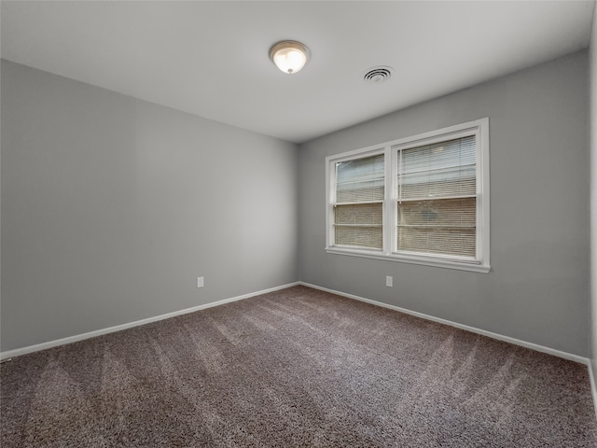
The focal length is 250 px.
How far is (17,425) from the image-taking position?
4.69ft

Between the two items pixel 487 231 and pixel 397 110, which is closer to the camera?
pixel 487 231

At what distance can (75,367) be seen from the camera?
1.99 meters

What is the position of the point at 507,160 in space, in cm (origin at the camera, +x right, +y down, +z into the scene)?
(198, -60, 237)

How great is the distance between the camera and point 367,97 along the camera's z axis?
9.22ft

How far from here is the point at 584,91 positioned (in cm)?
200

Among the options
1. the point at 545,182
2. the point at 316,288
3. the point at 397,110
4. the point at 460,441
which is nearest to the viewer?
the point at 460,441

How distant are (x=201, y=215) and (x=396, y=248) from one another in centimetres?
260

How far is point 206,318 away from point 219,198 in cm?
156

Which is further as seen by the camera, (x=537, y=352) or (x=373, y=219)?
(x=373, y=219)

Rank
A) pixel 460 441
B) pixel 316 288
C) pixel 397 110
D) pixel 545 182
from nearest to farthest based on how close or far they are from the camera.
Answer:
pixel 460 441
pixel 545 182
pixel 397 110
pixel 316 288

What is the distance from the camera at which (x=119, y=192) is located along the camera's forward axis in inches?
106

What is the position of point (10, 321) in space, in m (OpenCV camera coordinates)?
(-2.44, 0.83, 2.13)

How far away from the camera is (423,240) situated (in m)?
3.06

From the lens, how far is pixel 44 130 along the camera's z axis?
2277mm

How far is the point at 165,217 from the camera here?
3.01m

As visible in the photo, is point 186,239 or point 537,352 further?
point 186,239

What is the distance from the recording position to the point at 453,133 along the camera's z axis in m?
2.76

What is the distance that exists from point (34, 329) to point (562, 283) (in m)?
4.58

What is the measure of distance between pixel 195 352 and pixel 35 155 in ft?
7.41

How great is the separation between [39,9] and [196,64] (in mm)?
972

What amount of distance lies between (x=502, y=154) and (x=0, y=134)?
14.6 ft

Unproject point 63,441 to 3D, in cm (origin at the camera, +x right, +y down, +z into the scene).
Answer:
(-124, 115, 132)
